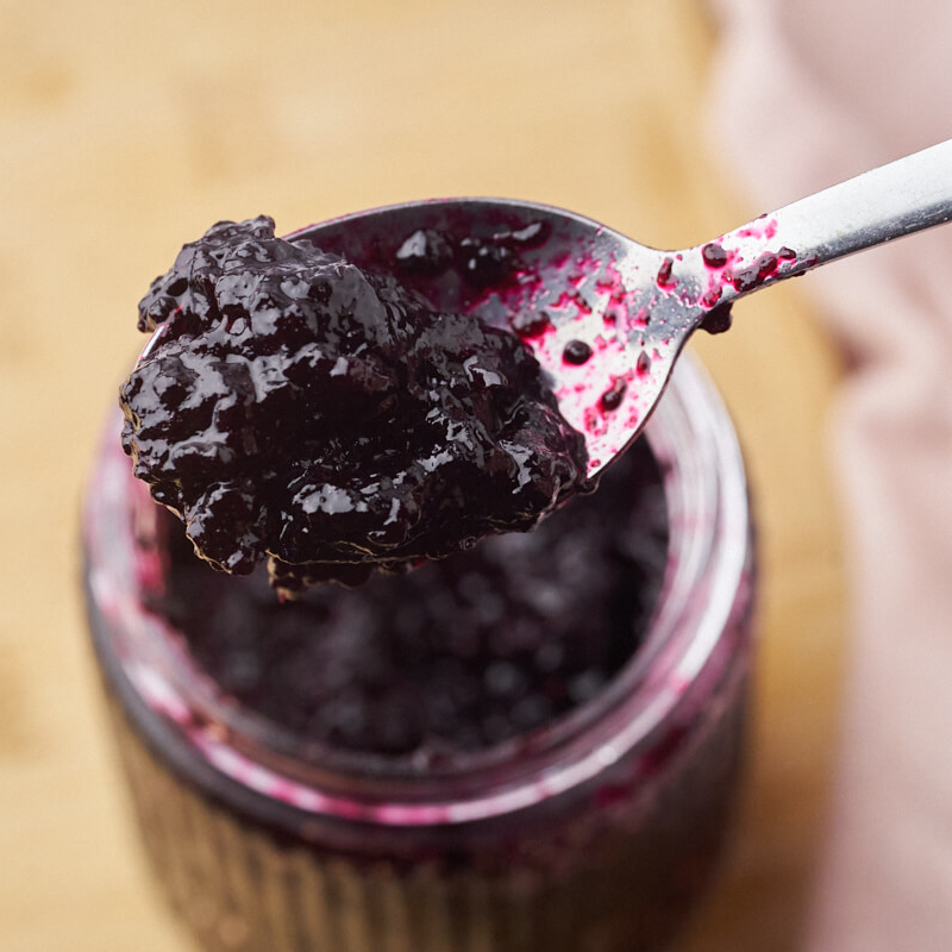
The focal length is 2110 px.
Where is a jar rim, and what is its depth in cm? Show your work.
Location: (490, 768)
Edge pixels: (154, 711), (747, 592)
Size in the image = √((747 - 154)² + (711 - 592)²) = 605 px
Physical size ≈ 8.0 cm
Distance from the camera = focal length × physical size / size in the image = 2110 × 8.0 / 605 = 27.9 cm
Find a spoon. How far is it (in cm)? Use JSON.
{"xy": [690, 288], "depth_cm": 25.0}
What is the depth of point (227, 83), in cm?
39.1
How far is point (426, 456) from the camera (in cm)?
23.6
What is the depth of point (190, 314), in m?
0.23
